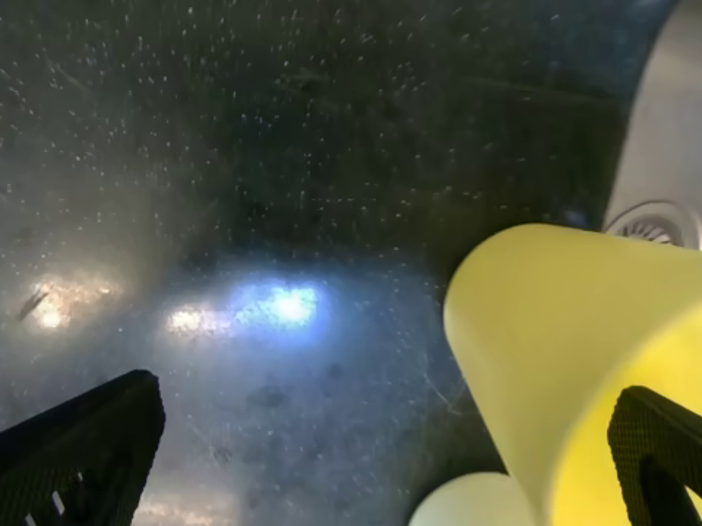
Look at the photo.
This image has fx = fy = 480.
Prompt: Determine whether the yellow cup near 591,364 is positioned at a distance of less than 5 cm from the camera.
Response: No

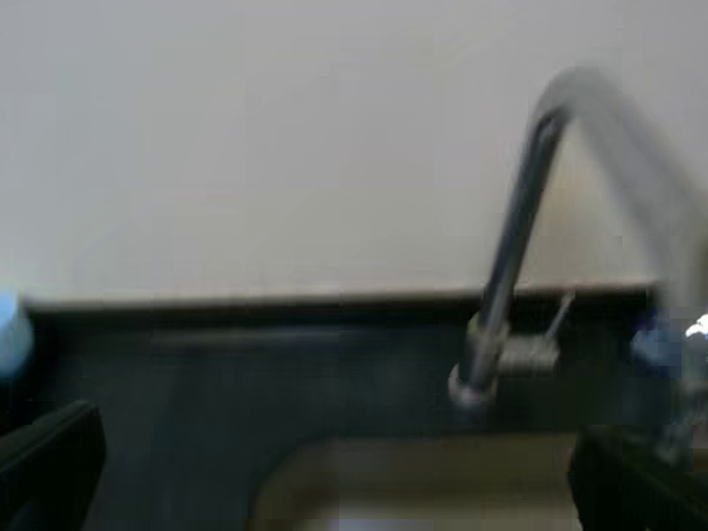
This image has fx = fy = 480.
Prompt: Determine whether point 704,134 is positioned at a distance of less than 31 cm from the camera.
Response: No

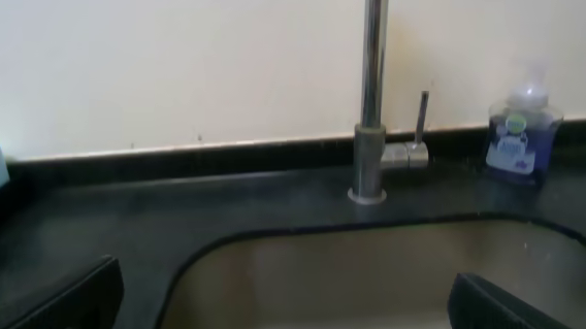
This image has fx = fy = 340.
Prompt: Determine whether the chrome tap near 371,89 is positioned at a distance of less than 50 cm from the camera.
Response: Yes

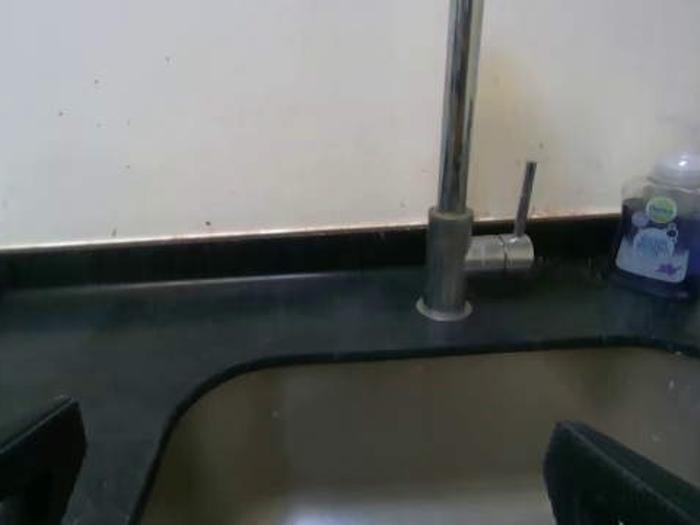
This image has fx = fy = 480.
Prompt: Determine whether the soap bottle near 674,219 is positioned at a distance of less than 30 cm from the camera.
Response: No

